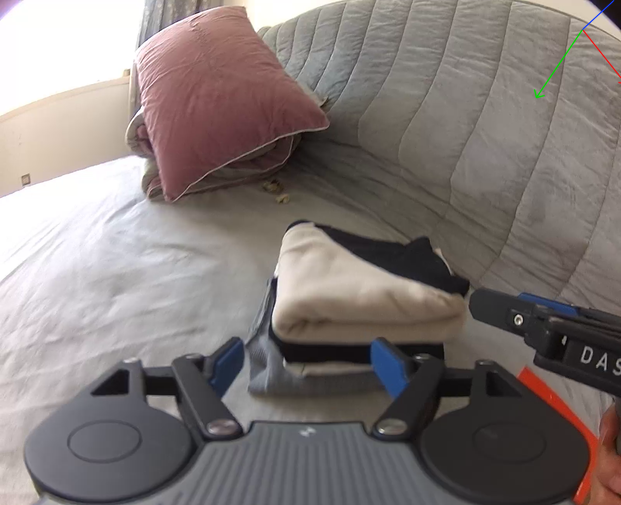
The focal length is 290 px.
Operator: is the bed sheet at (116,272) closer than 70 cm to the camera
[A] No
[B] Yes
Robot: [B] Yes
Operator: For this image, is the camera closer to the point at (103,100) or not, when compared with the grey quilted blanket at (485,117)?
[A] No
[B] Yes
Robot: [A] No
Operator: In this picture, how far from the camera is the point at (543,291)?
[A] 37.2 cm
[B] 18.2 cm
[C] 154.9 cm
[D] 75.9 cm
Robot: [A] 37.2 cm
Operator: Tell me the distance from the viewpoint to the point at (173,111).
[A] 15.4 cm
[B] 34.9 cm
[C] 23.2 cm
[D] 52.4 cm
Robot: [D] 52.4 cm
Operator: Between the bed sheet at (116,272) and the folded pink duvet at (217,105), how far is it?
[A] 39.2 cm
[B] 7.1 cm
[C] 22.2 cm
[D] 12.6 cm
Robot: [A] 39.2 cm
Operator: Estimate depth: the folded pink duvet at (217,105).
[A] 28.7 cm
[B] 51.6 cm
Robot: [B] 51.6 cm
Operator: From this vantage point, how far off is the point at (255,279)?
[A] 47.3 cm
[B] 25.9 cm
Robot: [A] 47.3 cm
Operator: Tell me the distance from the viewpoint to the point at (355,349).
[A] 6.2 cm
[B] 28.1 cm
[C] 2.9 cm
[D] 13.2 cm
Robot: [B] 28.1 cm
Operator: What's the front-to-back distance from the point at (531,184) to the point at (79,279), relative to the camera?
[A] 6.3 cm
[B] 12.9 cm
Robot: [A] 6.3 cm
